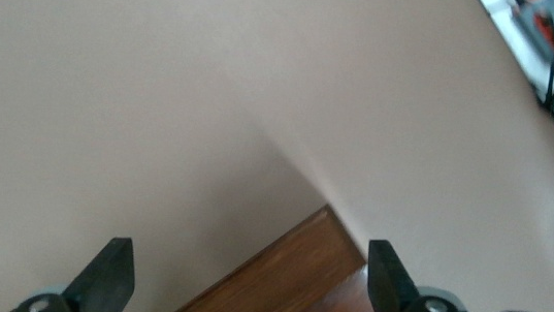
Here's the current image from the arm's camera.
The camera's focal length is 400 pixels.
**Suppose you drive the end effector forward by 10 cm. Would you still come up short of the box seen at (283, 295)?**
yep

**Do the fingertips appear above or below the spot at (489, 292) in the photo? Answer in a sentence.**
The fingertips appear above the spot at (489, 292) in the photo.

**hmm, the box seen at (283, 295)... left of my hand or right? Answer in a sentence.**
The answer is right.

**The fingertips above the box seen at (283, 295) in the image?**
Yep.

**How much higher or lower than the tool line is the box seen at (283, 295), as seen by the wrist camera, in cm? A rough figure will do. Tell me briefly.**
A correction of 16 cm down.

